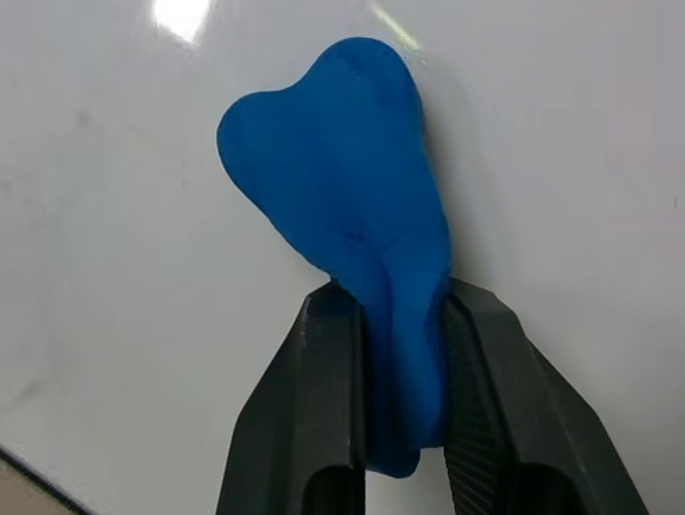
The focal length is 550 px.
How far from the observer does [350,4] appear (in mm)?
113

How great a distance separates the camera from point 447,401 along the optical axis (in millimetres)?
79

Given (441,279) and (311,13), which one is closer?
(441,279)

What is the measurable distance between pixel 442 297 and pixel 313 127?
3.6 cm

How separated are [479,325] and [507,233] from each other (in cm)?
4.2

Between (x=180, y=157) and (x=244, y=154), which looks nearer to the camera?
(x=244, y=154)

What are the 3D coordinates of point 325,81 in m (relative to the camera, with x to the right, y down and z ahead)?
(-0.003, -0.030, 0.093)

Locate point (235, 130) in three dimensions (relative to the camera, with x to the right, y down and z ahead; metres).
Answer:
(-0.019, -0.022, 0.094)

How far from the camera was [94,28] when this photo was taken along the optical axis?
0.123 metres

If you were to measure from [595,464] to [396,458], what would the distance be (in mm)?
30

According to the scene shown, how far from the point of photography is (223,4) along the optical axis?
118mm

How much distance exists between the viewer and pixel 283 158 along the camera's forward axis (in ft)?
0.305

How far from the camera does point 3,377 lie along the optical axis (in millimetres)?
137

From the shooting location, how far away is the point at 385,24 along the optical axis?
0.112m

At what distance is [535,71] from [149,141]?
0.084 meters

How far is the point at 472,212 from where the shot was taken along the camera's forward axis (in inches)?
4.40

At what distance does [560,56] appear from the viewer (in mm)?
106

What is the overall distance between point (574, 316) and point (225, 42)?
0.306 ft

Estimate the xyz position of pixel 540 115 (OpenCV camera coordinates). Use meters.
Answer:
(0.039, -0.028, 0.108)

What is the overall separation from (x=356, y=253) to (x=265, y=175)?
0.068ft

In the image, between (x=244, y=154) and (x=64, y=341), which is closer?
(x=244, y=154)
